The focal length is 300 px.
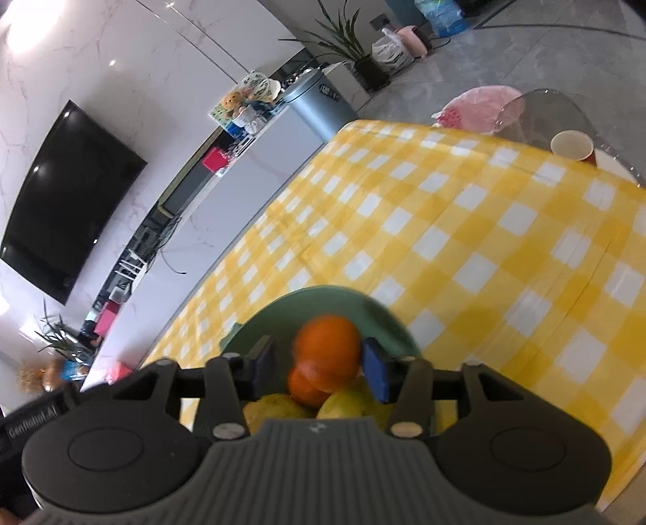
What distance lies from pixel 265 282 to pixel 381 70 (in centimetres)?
179.1

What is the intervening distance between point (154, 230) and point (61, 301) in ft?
3.02

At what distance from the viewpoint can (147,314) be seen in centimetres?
171.3

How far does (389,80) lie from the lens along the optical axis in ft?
5.33

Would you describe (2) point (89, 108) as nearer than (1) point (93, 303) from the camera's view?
Yes

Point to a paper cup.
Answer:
[571, 145]

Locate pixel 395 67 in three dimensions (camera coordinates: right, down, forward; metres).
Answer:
(0.486, -1.299, 1.569)

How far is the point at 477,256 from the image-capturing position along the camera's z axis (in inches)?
8.75

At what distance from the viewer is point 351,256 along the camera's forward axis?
32.7 cm

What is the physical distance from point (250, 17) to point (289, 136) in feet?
2.85

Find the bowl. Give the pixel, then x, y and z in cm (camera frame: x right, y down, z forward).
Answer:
[324,292], at (0.4, 1.4, 20.5)

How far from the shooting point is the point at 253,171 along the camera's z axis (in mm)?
1594

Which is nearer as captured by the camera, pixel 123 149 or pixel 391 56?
pixel 123 149

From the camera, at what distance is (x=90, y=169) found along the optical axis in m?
1.34

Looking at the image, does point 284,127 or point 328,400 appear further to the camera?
point 284,127

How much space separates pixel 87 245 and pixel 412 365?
209.3cm

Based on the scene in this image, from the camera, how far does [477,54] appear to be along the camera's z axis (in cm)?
117.2

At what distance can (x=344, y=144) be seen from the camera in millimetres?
495

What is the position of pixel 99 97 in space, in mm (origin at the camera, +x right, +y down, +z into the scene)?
(-1301, -1031, 1217)

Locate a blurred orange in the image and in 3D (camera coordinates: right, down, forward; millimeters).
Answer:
[328,347], at (4, 32, 125)
